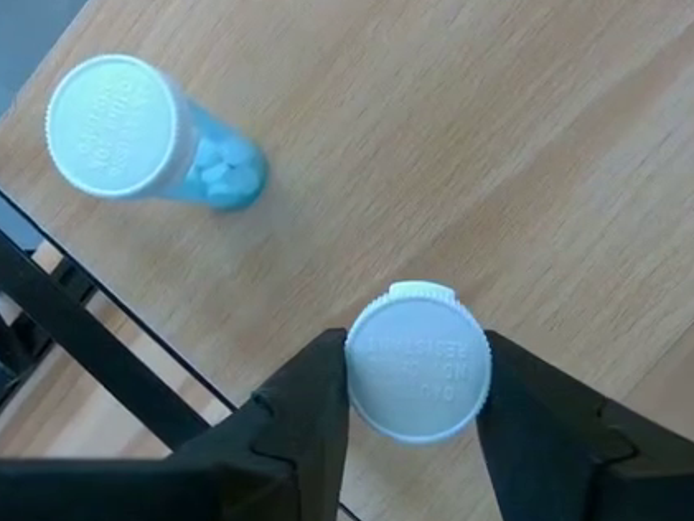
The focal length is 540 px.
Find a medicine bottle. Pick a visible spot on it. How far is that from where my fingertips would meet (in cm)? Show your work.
Where the fingertips would meet: pixel (420, 356), depth ≈ 11.0 cm
Medicine bottle: pixel (416, 363), depth ≈ 9.5 cm
Ahead = object depth − fingertip depth = 9.5 − 11.0 = -1.5 cm
Right of the fingertips ≈ -0.2 cm
Down from the fingertips ≈ -0.1 cm
Distance = √(ahead² + right² + down²) = √((-1.5)² + (-0.2)² + (-0.1)²) = 1.5 cm
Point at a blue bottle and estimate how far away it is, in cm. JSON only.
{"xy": [145, 132], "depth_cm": 9.5}
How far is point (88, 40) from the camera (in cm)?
15.9
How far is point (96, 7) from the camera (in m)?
0.16
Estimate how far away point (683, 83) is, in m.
0.14
